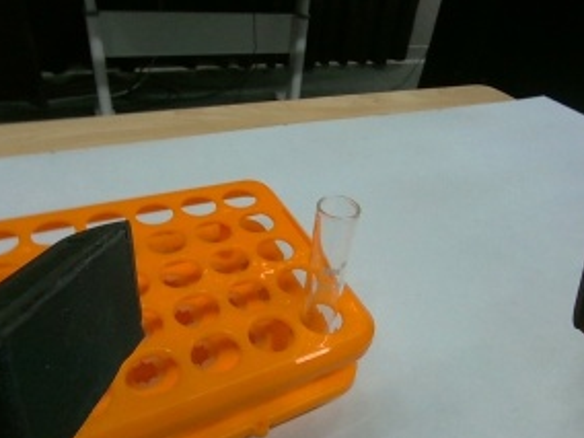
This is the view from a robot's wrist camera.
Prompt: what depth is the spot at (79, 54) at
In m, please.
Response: 1.93

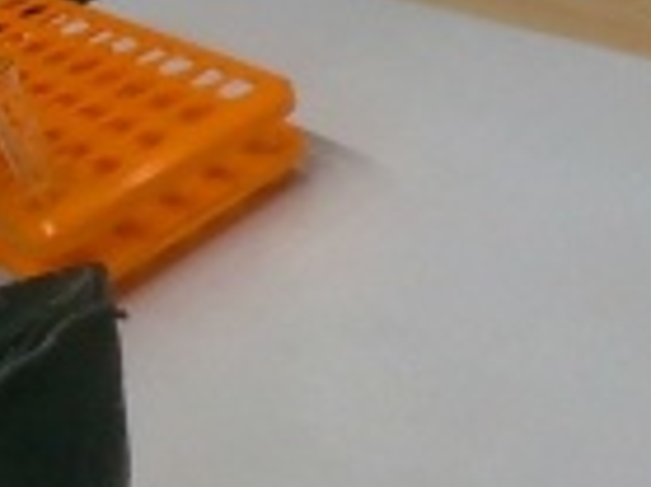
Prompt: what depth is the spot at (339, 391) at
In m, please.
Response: 0.34

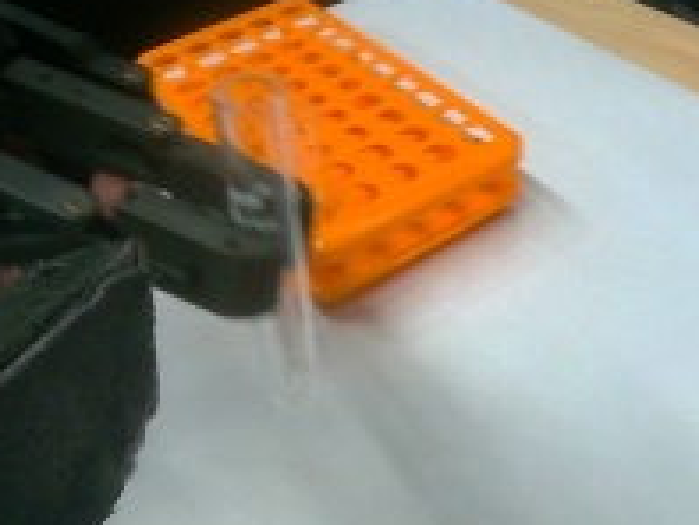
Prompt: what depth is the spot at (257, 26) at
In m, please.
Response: 0.51

